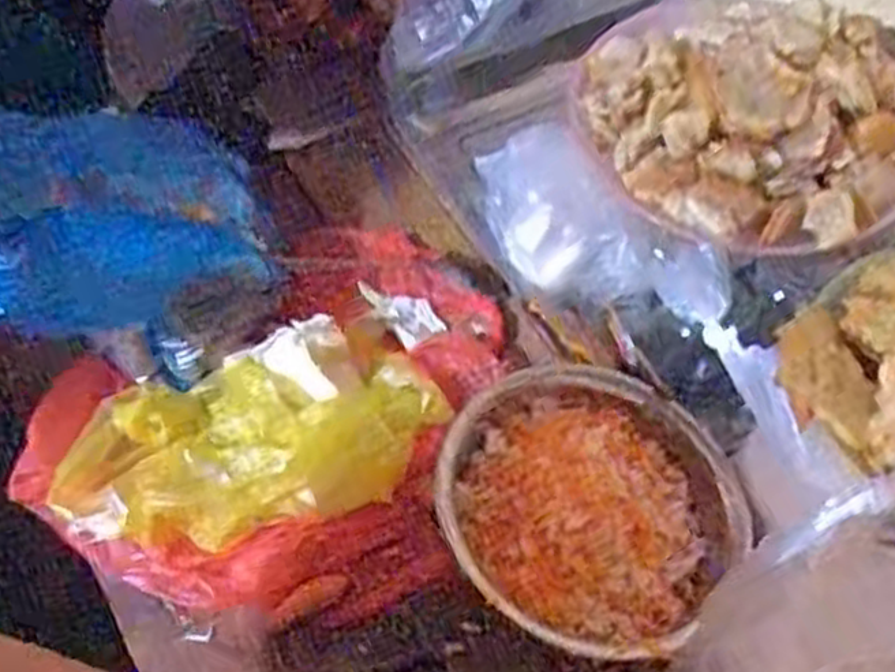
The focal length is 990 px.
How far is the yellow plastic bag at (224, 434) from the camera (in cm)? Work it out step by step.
Edge pixels: (56, 514), (426, 372)
Actual size ≈ 24.7 cm
Size in pixels = √((426 - 56)² + (514 - 372)²) = 396 px
Depth = focal length × actual size / size in pixels = 990 × 24.7 / 396 = 61.8 cm
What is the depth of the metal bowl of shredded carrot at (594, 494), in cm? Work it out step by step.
Edge pixels: (455, 417), (709, 593)
Actual size ≈ 17.6 cm
Size in pixels = √((709 - 455)² + (593 - 417)²) = 309 px
Depth = focal length × actual size / size in pixels = 990 × 17.6 / 309 = 56.4 cm
